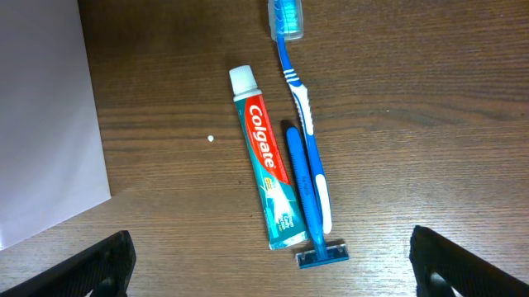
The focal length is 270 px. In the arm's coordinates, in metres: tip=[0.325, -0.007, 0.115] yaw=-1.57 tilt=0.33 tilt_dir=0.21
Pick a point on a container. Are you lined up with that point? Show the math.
Container: at (41, 124)
Where the gripper would land: (273, 179)
Error right in the image ≈ -0.146 m
Error up in the image ≈ 0.041 m
Image right, in the arm's axes = (cos(yaw), sin(yaw)) = (cos(-1.57), sin(-1.57)) = (0.001, -1.000)
Image up, in the arm's axes = (-sin(yaw), cos(yaw)) = (1.000, 0.001)
Move = error right * image right + error up * image up = -0.146 * (0.001, -1.000) + 0.041 * (1.000, 0.001) = (0.041, 0.146) m
New position = tip + move = (0.325, -0.007) + (0.041, 0.146) = (0.366, 0.139) m
Length of the move = sqrt(0.041^2 + 0.146^2) = 0.152 m
Lined up (within 0.02 m)? 0.152 >= 0.02, so no
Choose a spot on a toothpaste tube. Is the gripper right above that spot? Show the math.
Toothpaste tube: at (266, 165)
Where the gripper would land: (273, 179)
Error right in the image ≈ -0.006 m
Error up in the image ≈ 0.011 m
Image right, in the arm's axes = (cos(yaw), sin(yaw)) = (cos(-1.57), sin(-1.57)) = (0.001, -1.000)
Image up, in the arm's axes = (-sin(yaw), cos(yaw)) = (1.000, 0.001)
Move = error right * image right + error up * image up = -0.006 * (0.001, -1.000) + 0.011 * (1.000, 0.001) = (0.011, 0.006) m
New position = tip + move = (0.325, -0.007) + (0.011, 0.006) = (0.336, -0.001) m
Length of the move = sqrt(0.011^2 + 0.006^2) = 0.013 m
Lined up (within 0.02 m)? 0.013 < 0.02, so yes
